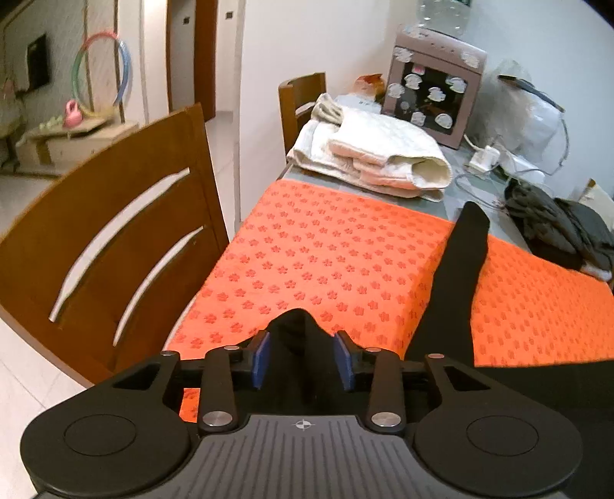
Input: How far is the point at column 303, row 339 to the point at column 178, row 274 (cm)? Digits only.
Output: 32.8
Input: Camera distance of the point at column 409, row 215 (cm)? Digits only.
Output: 43.7
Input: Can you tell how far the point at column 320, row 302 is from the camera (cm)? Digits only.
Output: 29.7
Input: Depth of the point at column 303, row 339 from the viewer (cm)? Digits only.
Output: 24.3
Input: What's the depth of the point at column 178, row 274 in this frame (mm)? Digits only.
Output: 480
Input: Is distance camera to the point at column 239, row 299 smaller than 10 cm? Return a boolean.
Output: false
